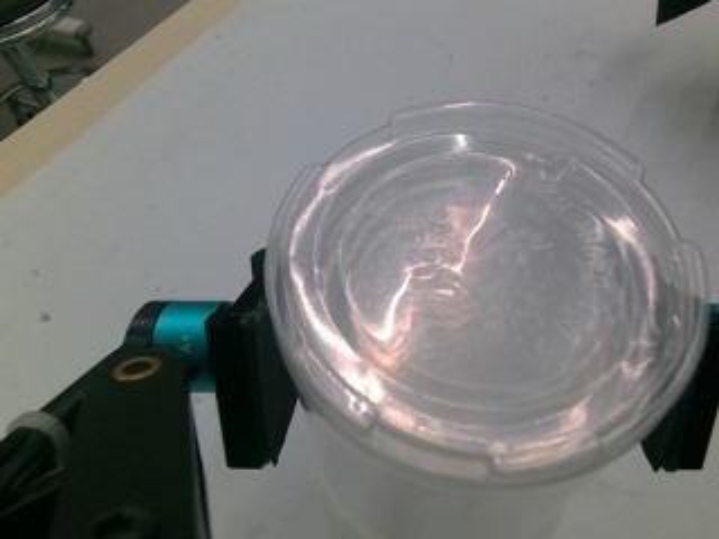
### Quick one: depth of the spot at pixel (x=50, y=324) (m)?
0.272

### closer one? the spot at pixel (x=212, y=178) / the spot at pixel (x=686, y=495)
spot at pixel (x=686, y=495)

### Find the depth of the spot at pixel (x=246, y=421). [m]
0.087

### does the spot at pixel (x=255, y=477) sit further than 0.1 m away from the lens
yep

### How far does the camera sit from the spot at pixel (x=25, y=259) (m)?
0.298

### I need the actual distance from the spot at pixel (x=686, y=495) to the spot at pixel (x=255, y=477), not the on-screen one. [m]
0.189

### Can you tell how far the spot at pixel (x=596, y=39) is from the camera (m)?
0.379

